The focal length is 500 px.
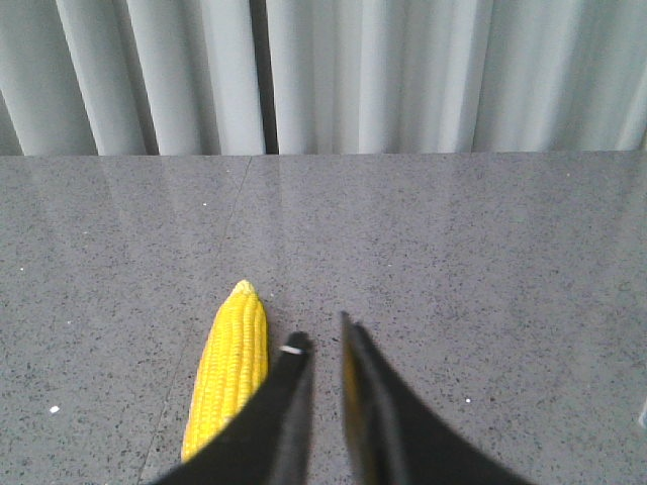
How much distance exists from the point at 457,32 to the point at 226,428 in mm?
639

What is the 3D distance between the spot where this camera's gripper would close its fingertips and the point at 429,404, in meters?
0.270

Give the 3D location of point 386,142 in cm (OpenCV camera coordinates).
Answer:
(9.5, -12.6, 71.4)

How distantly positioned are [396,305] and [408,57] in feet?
1.208

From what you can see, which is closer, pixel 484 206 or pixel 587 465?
pixel 587 465

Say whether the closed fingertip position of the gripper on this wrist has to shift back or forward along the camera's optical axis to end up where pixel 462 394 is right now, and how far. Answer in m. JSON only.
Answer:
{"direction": "forward", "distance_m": 0.249}

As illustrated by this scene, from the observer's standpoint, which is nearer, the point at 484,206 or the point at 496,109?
the point at 484,206

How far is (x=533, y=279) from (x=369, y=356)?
1.377 ft

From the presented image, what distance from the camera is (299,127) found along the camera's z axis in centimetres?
70.7

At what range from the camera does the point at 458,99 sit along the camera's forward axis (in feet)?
2.181

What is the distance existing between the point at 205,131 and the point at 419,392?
515mm

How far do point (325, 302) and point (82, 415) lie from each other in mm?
208

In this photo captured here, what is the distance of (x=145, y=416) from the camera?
14.03 inches

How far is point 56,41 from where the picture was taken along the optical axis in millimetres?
667

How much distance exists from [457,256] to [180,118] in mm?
433

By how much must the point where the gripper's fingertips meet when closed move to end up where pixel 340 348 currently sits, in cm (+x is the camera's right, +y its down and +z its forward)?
(1.3, 6.4, 28.9)

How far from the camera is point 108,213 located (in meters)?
0.589

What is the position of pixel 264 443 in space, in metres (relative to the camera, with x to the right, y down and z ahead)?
(-0.008, 0.030, 0.071)

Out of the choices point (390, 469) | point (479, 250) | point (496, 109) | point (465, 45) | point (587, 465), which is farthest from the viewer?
point (496, 109)

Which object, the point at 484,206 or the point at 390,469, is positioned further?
the point at 484,206

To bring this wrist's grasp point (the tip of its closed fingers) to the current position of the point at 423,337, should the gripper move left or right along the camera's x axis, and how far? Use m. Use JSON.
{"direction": "right", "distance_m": 0.082}

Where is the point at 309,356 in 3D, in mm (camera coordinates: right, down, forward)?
(-2, 25, 100)

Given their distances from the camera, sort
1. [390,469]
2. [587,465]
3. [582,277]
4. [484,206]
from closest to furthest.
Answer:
[390,469] → [587,465] → [582,277] → [484,206]

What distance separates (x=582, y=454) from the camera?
12.78 inches

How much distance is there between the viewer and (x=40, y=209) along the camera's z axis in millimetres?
602

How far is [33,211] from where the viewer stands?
0.598 meters

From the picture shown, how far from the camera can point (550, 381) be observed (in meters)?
0.373
